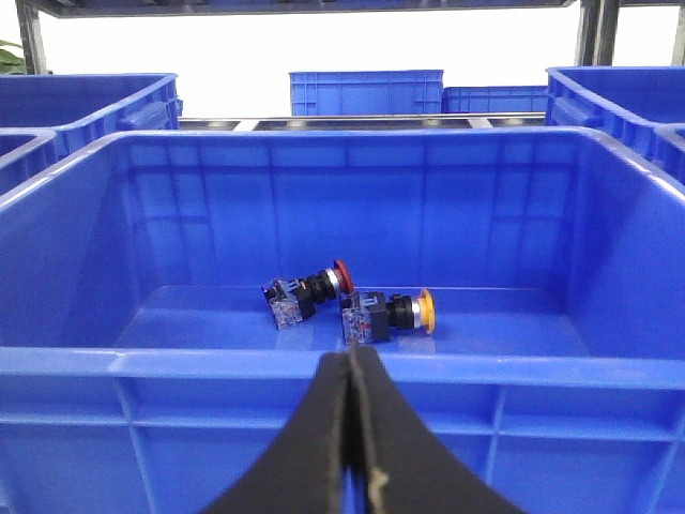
> Compared to the point at column 289, row 366, how much farther from the lens is the point at column 632, row 324? (Unit: metres) Leave out the unit.
0.178
> Compared to the point at column 569, row 454, how much farther from the lens is the point at column 211, row 300? (Unit: metres) Leave out the unit.
0.313
> Compared to the point at column 258, row 454, how much farther from the lens is the point at column 582, row 73? (Unit: metres) Leave out the unit.
0.531
> Checking: how far is the point at column 289, row 366 from the point at column 258, row 454? (Unit: metres) Leave out the unit.
0.048
